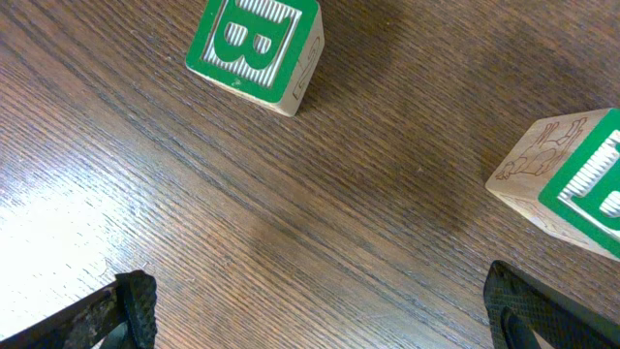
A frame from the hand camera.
L/R of the block at pixel x=259, y=40 w.r.t. gripper - left
Wrist-cam up/down from the gripper's centerline toward the block at pixel x=259, y=40 - up
approach-axis distance from fingertips to the block at pixel x=259, y=40 - 23 mm
